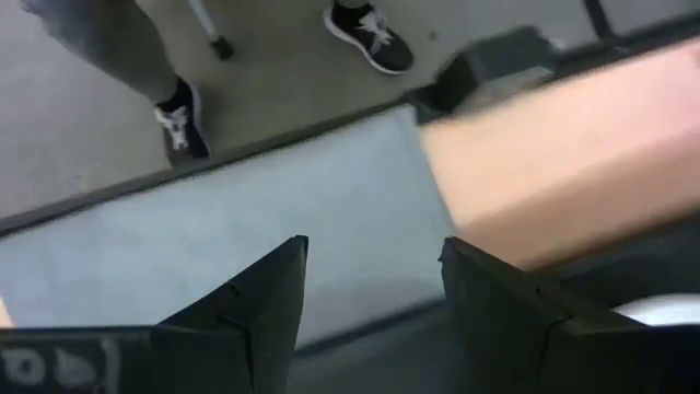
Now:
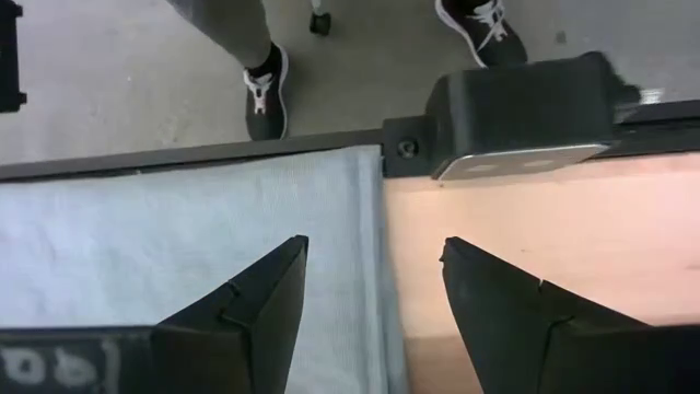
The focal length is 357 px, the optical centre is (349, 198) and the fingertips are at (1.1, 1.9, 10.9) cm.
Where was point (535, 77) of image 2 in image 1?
[504, 43]
